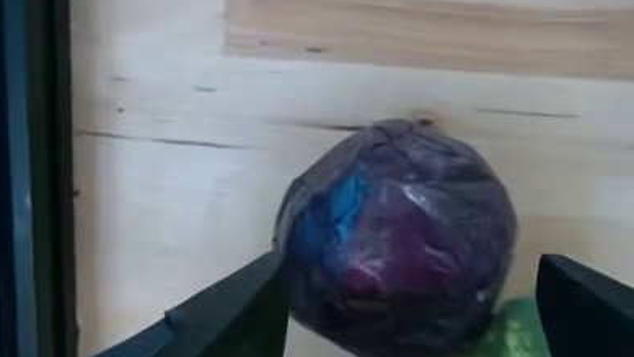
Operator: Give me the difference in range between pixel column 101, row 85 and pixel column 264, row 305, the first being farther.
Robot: 0.094 m.
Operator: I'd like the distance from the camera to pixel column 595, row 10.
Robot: 0.151 m.
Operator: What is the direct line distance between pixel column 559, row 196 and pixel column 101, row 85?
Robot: 0.152 m.
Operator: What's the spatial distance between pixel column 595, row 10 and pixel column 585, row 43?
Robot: 0.010 m.
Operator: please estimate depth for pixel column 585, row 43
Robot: 0.153 m.
